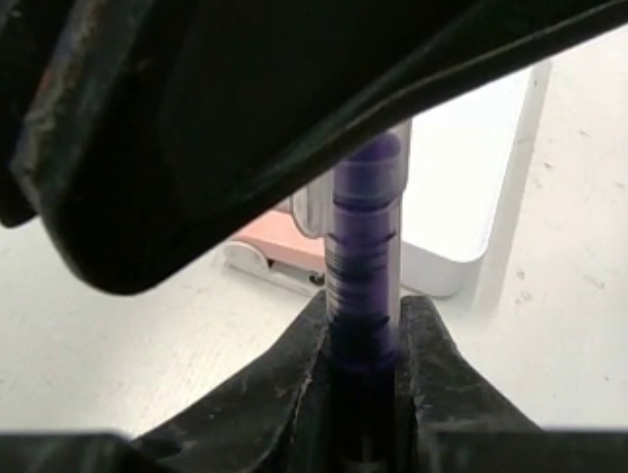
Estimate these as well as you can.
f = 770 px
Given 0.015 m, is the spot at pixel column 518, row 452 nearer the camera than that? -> No
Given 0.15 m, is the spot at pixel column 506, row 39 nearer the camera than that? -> Yes
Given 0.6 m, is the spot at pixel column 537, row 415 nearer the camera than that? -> Yes
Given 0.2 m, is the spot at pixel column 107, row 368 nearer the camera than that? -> No
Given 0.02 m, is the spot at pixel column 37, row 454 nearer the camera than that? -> No
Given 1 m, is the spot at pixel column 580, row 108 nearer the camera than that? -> Yes
